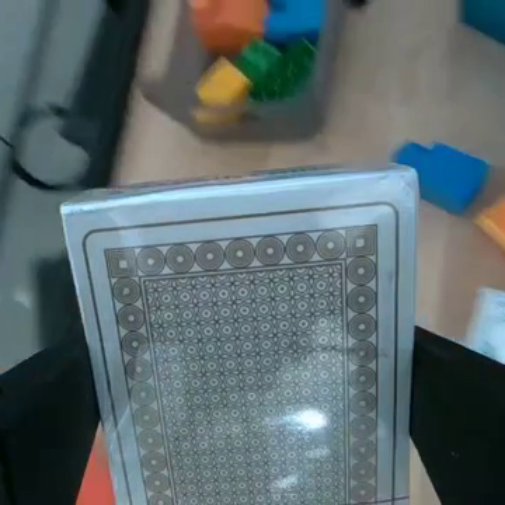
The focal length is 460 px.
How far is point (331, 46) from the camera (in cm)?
35.9
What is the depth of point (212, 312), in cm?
8.5
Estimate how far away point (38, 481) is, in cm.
7.1
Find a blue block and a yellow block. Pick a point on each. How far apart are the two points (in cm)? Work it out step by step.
Blue block: at (453, 173), depth ≈ 30.0 cm
Yellow block: at (222, 89), depth ≈ 38.2 cm
Gap across the image ≈ 17.3 cm
Depth gap = 38.2 - 30.0 = 8.2 cm
Total distance = √(gap across the image² + depth gap²) = √(17.3² + 8.2²) = 19.1 cm
